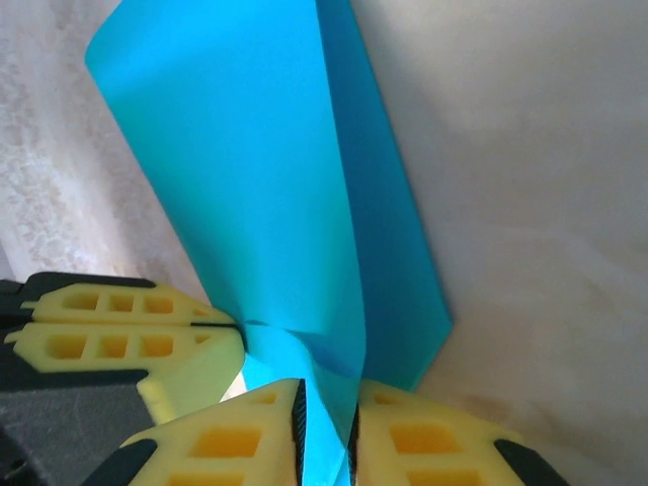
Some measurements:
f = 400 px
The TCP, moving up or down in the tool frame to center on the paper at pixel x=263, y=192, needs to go 4.0 centimetres up.
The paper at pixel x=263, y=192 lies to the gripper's left.
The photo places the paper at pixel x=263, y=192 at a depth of 10.4 centimetres.
